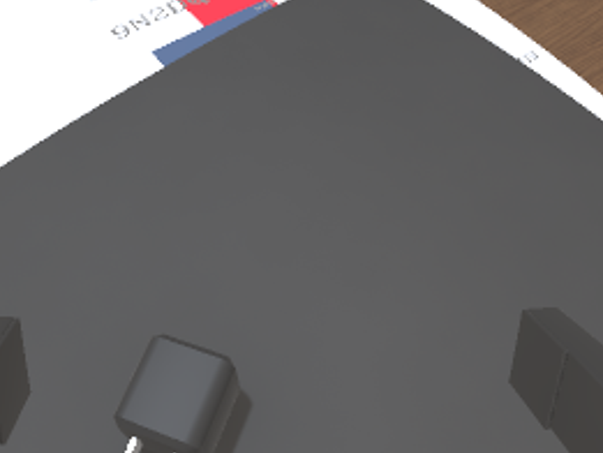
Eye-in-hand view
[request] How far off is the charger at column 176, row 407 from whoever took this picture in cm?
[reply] About 15.6 cm
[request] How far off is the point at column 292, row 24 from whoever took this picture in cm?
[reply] About 27.8 cm
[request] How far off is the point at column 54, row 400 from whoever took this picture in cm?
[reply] About 18.1 cm
